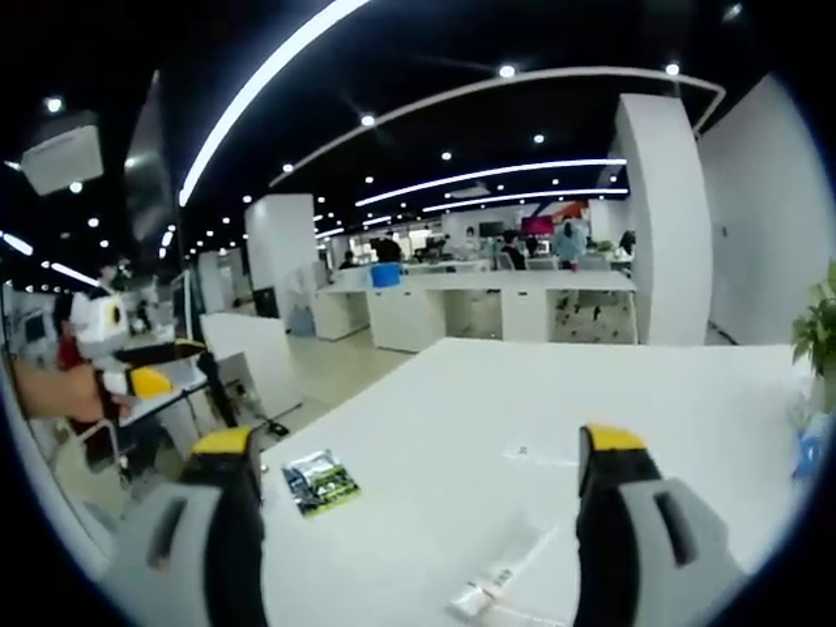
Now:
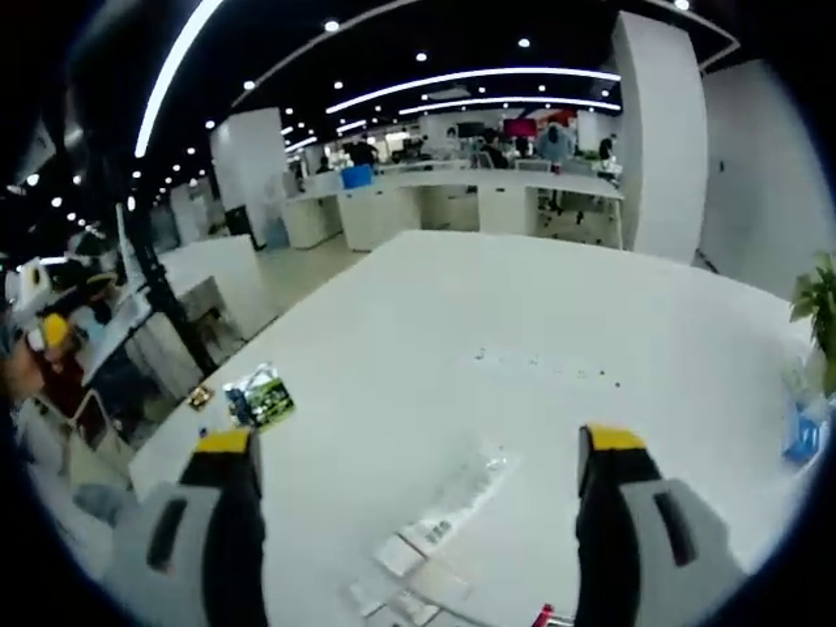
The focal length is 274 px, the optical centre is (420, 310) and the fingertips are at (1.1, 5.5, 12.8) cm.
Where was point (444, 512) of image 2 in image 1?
[506, 563]
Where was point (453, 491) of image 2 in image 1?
[511, 548]
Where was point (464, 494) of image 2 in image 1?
[519, 550]
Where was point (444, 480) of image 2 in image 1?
[502, 541]
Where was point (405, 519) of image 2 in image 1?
[471, 573]
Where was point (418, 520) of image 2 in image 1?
[485, 571]
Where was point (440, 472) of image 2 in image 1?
[491, 541]
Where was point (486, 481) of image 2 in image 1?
[536, 540]
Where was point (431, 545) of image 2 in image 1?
[497, 588]
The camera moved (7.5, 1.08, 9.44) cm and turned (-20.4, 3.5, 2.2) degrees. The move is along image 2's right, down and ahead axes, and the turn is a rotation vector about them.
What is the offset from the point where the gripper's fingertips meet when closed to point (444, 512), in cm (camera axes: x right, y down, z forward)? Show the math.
Match in image 1: (506, 563)
Lens distortion: too large to triangulate
Estimated depth ≈ 23.0 cm
Right of the camera ≈ 2.6 cm
Down from the camera ≈ 21.2 cm
Offset = (right, down, depth) - fingertips = (2.6, 21.2, 23.0) - (1.1, 5.5, 12.8) = (1.5, 15.7, 10.2) cm
Between the fingers? no
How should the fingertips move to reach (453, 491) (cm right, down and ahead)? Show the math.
Match in image 1: (511, 548)
Lens distortion: too large to triangulate
Estimated depth ≈ 24.9 cm
Right of the camera ≈ 3.7 cm
Down from the camera ≈ 19.7 cm
Offset = (right, down, depth) - fingertips = (3.7, 19.7, 24.9) - (1.1, 5.5, 12.8) = (2.6, 14.2, 12.1) cm
Between the fingers? no
